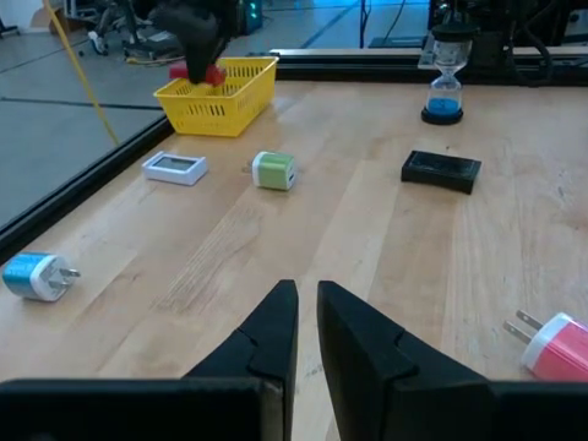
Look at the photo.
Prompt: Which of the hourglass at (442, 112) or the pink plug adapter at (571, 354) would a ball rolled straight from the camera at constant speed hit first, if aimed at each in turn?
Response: the pink plug adapter

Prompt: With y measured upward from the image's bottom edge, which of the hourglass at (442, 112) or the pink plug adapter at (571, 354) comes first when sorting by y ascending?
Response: the pink plug adapter

